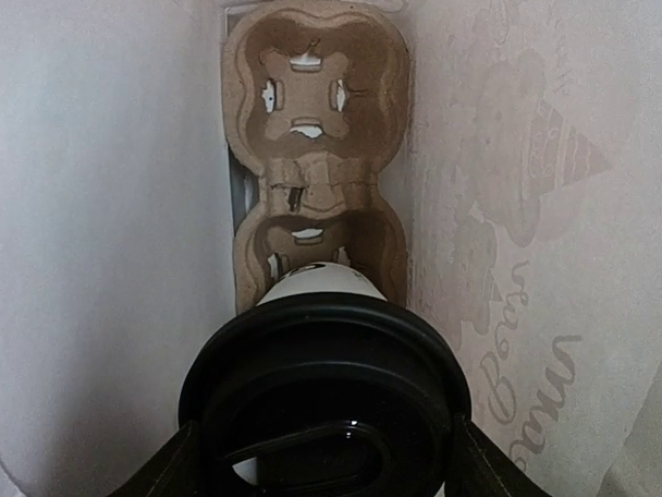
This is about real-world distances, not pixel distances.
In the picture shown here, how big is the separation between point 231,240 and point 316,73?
12.2 cm

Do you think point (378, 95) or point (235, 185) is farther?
point (235, 185)

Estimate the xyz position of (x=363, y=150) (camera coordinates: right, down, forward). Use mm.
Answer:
(20, -60, 225)

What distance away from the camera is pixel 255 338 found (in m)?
0.087

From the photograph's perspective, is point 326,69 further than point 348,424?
Yes

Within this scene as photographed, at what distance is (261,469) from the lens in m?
0.083

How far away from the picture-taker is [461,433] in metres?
0.079

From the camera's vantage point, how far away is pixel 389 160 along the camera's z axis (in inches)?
9.02

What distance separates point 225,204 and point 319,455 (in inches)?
7.22

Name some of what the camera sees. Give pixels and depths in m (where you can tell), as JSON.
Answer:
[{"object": "round black lid", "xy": [326, 395], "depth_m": 0.079}, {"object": "takeout coffee", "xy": [315, 283]}, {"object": "brown cardboard cup carrier", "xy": [315, 89]}]

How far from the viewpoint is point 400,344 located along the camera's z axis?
0.087 meters

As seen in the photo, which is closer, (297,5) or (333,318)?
(333,318)

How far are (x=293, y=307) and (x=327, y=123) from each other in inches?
6.48

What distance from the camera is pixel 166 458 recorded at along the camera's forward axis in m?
0.068

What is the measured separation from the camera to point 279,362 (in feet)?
0.255

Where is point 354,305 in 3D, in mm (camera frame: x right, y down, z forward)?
(6, 13, 87)

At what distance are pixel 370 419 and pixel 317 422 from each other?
0.012 m

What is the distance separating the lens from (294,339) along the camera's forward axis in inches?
3.29
